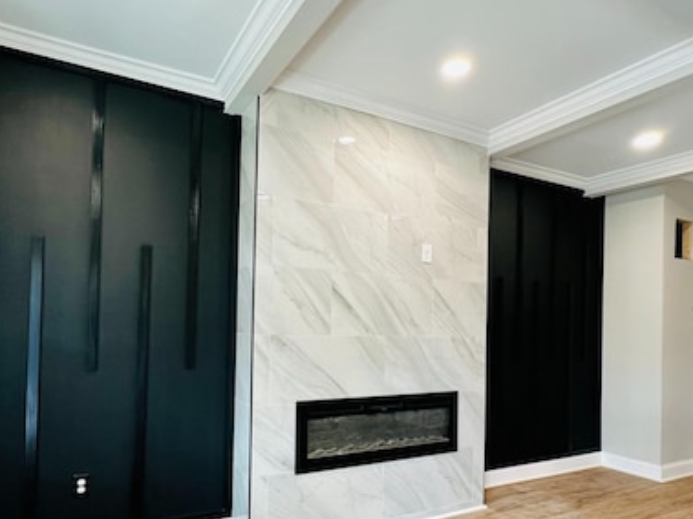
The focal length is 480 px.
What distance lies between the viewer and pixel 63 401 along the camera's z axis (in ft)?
7.78

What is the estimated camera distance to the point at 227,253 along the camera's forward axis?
2952mm

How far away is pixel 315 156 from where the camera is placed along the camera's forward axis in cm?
303

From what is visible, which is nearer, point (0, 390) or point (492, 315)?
point (0, 390)

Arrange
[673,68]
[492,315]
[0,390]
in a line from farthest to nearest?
[492,315] > [673,68] > [0,390]

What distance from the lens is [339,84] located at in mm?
3032

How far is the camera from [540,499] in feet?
12.0

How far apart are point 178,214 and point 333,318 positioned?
44.2 inches

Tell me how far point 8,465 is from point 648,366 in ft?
16.5

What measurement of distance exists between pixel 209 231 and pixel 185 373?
2.86 ft

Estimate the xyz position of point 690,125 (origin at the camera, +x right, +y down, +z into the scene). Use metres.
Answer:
(2.34, -0.89, 3.54)

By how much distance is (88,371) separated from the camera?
8.06 ft

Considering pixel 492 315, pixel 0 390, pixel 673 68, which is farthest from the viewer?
pixel 492 315

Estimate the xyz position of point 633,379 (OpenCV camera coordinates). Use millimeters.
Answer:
(2708, 1167, 4569)

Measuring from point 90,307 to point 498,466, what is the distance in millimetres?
3479

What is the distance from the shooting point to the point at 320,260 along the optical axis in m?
2.96

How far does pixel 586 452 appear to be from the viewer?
4.63 meters

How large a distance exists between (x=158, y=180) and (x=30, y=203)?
2.19 feet

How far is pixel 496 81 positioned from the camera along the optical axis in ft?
9.79

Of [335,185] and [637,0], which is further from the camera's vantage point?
[335,185]

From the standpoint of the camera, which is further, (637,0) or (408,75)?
(408,75)

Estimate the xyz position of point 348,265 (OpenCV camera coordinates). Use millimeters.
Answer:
(-1, 61, 3064)

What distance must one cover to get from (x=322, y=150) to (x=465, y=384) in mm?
1951
